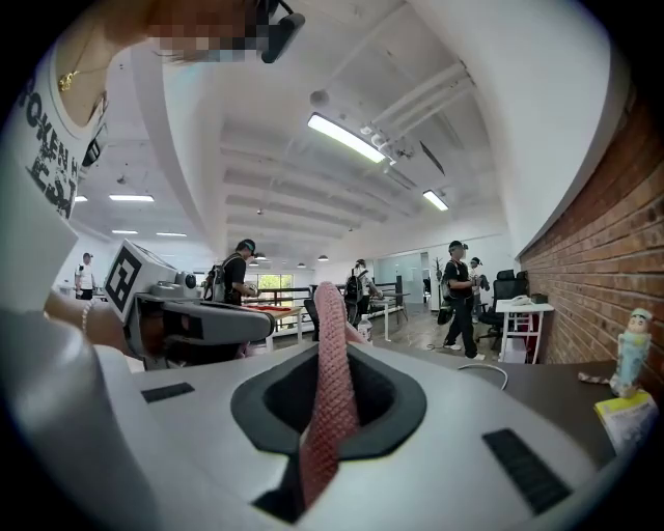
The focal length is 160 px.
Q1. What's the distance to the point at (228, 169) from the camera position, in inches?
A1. 106.0 inches

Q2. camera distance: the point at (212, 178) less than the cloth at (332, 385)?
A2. No

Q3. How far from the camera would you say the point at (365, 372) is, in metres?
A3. 0.070 metres

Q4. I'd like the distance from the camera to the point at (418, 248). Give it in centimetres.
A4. 496.1 centimetres

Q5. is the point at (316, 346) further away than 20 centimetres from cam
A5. No

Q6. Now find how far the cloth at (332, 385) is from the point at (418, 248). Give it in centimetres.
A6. 571.6 centimetres

